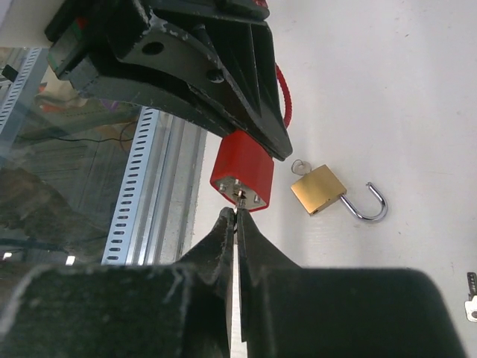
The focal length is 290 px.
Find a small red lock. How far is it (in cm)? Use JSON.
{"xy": [244, 165], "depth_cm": 14.8}
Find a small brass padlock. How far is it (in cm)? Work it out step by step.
Location: (318, 189)
Endpoints: (301, 202), (335, 177)
Apparent size = √((335 − 301)² + (202 − 177)²) = 42 px
Physical size ≈ 4.7 cm
Depth = focal length × physical size ÷ apparent size = 290 × 4.7 ÷ 42 = 32.5 cm
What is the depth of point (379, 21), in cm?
40.5
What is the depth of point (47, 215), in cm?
45.1
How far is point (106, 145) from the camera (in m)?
0.501
